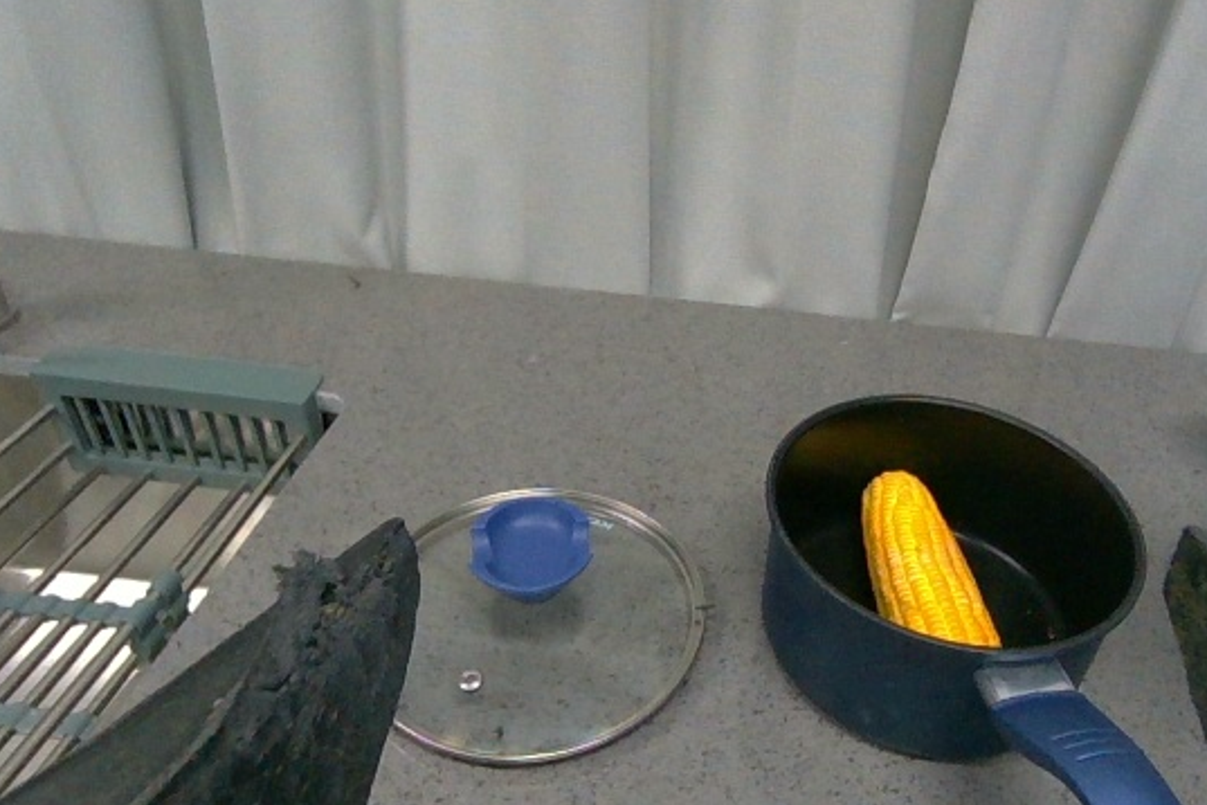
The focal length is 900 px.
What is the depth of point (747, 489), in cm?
54.5
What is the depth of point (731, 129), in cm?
66.1
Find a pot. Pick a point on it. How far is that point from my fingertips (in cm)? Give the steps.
Where the fingertips would meet: pixel (793, 552), depth ~ 10.2 cm
Pot: pixel (1050, 538), depth ~ 46.7 cm
Ahead = object depth - fingertip depth = 46.7 - 10.2 = 36.5 cm
Right of the fingertips ~ 17.2 cm
Down from the fingertips ~ 5.9 cm
Distance = sqrt(ahead**2 + right**2 + down**2) = sqrt(36.5**2 + 17.2**2 + 5.9**2) = 40.8 cm
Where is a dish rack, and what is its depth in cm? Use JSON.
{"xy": [151, 459], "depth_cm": 64.0}
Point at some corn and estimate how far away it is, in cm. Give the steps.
Pixel: (924, 590)
Edges: (874, 588), (961, 551)
Apparent size = sqrt((961 - 874)**2 + (588 - 551)**2) = 95 px
Actual size ~ 4.6 cm
Distance from the camera = focal length * actual size / apparent size = 900 * 4.6 / 95 = 43.6 cm
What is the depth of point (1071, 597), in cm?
44.7
